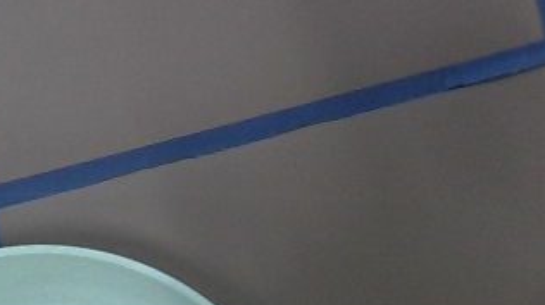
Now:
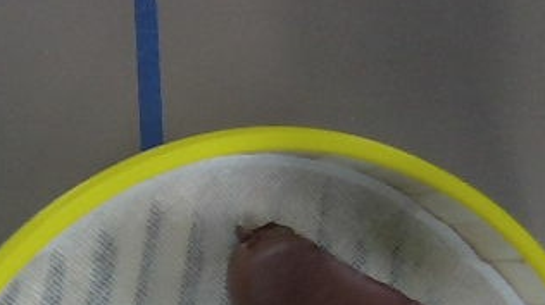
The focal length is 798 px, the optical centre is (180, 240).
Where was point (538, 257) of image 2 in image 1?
out of view
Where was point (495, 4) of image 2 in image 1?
out of view
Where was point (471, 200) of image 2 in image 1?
out of view
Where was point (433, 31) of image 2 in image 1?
out of view
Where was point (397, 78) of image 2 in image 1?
out of view
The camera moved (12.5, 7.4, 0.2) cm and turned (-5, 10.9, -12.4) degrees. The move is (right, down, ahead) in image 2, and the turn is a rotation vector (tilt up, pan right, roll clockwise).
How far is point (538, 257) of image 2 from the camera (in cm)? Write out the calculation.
Same point in image 1: out of view, so can't triangulate
Depth ≈ 23.9 cm
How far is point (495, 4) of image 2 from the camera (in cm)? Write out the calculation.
Same point in image 1: out of view, so can't triangulate
Depth ≈ 37.2 cm
